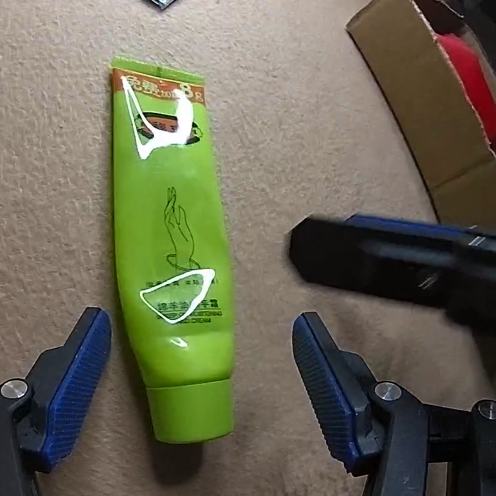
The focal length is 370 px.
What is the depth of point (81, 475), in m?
0.101
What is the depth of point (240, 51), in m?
0.195
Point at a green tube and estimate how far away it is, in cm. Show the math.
Position in the image: (168, 217)
Opposite edges: (115, 253), (227, 244)
Size in the image = √((227 - 115)² + (253 - 244)²) = 112 px
Physical size ≈ 4.0 cm
Depth = focal length · physical size / size in the image = 370 · 4.0 / 112 = 13.2 cm
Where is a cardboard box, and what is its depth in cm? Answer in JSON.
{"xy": [472, 184], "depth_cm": 20.3}
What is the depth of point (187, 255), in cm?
12.8
